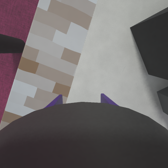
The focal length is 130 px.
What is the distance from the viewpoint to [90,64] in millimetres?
197

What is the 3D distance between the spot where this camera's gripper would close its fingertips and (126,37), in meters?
0.115

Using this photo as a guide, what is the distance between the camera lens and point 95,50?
0.634ft

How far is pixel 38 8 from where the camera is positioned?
0.176 meters

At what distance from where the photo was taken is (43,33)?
0.184 metres

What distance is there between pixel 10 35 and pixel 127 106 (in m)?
0.892

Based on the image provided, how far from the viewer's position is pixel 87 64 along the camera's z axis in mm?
197

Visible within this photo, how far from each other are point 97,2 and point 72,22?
43 mm

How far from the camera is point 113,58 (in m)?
0.198

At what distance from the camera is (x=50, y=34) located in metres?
0.184

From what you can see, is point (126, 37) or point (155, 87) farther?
point (155, 87)

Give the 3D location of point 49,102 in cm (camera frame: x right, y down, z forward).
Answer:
(-5.3, 2.8, 20.7)

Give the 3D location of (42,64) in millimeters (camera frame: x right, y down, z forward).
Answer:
(-59, -28, 193)

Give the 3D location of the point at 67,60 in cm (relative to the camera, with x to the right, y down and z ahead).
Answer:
(-2.5, -3.4, 19.5)

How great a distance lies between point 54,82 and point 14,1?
0.863 metres

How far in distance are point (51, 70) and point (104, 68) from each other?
78mm

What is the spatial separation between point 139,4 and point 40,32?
142 millimetres

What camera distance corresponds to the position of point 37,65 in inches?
7.58

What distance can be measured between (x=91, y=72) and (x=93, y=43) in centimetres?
4.1

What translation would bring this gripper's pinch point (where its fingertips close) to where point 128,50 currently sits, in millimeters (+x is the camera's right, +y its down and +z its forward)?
(69, -67, 48)

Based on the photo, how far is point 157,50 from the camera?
156 mm
